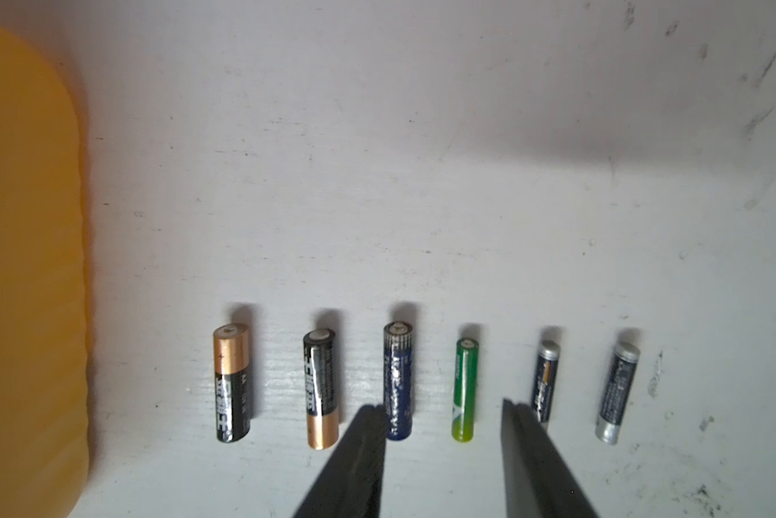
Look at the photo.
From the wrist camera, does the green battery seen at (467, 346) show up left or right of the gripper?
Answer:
right
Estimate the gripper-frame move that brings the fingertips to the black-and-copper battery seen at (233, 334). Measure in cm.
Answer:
9 centimeters to the left; 4 centimeters down; 7 centimeters forward
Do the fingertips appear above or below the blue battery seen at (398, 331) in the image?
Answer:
below
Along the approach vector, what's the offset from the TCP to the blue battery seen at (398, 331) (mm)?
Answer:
65 millimeters
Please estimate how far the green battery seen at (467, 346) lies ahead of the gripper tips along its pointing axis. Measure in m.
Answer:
0.06 meters
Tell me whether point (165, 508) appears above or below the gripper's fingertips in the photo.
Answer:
below
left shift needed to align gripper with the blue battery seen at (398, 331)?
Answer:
yes
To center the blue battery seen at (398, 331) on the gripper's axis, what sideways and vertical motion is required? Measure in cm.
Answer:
2 centimeters to the left; 3 centimeters down
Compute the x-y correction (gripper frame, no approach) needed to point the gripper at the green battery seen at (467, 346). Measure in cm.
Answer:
1 centimeter to the right; 4 centimeters down
